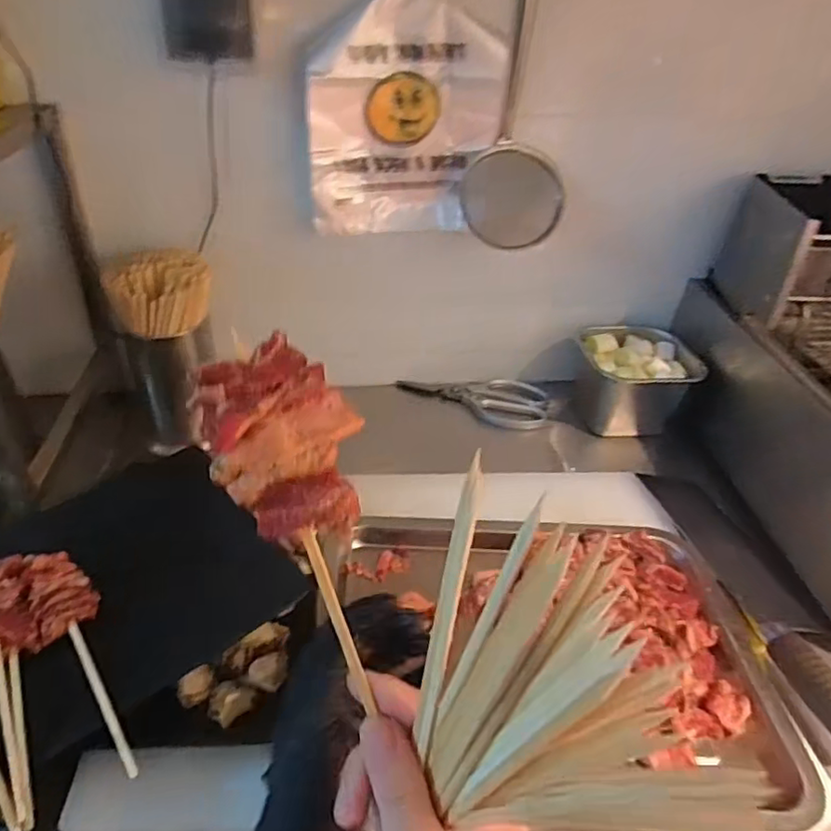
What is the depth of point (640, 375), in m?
0.73
